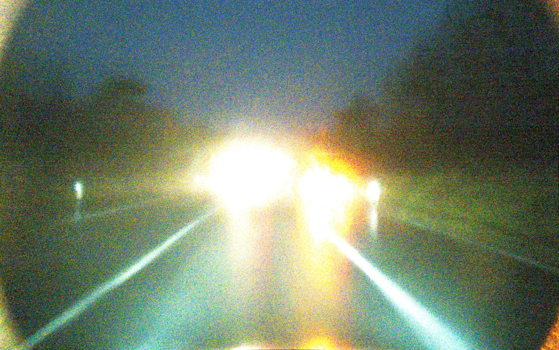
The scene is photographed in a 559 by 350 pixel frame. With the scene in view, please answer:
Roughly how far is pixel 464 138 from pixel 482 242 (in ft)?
52.9

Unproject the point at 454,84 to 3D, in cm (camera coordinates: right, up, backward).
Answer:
(961, 472, -2660)

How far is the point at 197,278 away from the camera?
7.03 m

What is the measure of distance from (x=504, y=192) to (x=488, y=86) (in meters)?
5.94

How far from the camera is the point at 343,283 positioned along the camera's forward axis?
22.1ft

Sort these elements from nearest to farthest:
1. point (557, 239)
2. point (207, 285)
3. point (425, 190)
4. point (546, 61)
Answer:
point (207, 285) → point (557, 239) → point (546, 61) → point (425, 190)

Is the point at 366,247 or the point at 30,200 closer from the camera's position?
the point at 366,247

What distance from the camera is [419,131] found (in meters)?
32.3

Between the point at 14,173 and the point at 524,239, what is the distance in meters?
27.7

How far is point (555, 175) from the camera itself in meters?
18.3

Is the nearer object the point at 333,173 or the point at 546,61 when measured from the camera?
the point at 546,61

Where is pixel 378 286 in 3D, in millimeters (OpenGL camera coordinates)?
(1356, -1569, -6793)

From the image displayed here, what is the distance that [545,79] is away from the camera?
18.0 metres

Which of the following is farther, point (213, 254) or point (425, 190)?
point (425, 190)

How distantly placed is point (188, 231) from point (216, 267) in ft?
17.1

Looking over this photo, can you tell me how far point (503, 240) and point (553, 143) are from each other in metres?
12.7

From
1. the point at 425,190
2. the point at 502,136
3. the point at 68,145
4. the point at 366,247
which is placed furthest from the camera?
the point at 68,145

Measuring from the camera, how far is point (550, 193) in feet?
55.9

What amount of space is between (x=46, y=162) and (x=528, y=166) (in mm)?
28836

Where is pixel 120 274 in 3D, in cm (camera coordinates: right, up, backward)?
(-246, -146, -705)

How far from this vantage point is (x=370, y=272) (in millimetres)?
7576

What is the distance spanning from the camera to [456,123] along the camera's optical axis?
27.8 m

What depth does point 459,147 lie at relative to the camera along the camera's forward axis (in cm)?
2748
